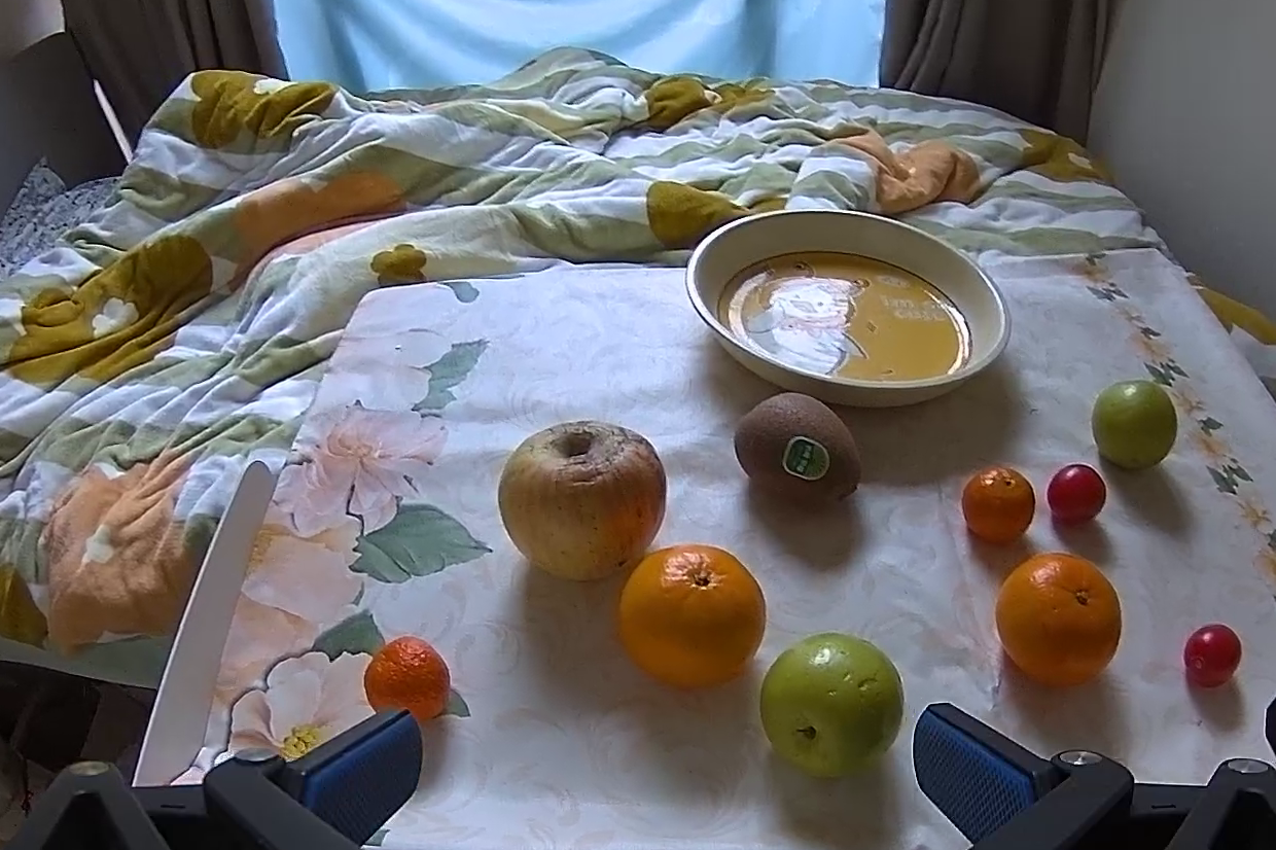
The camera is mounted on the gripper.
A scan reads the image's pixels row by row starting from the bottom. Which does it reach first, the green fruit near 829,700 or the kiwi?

The green fruit

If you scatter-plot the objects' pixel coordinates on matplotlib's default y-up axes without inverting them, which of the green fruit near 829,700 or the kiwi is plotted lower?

The kiwi

